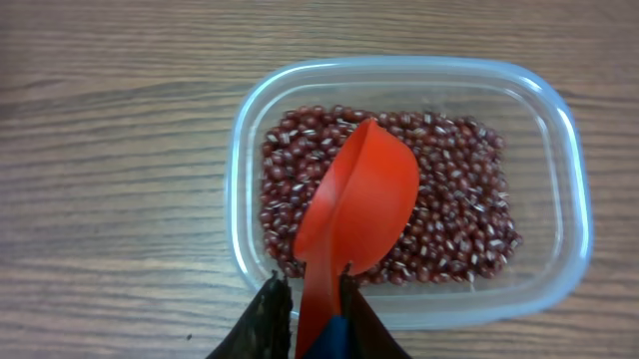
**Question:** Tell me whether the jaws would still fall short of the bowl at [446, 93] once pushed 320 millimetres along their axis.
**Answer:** nope

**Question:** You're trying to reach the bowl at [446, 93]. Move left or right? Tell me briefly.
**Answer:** Easy: right.

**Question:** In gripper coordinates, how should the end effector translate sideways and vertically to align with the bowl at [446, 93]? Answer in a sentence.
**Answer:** It's 88 millimetres to the right and 32 millimetres up in the gripper's frame.

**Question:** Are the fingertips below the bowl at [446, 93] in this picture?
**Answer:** Yep.

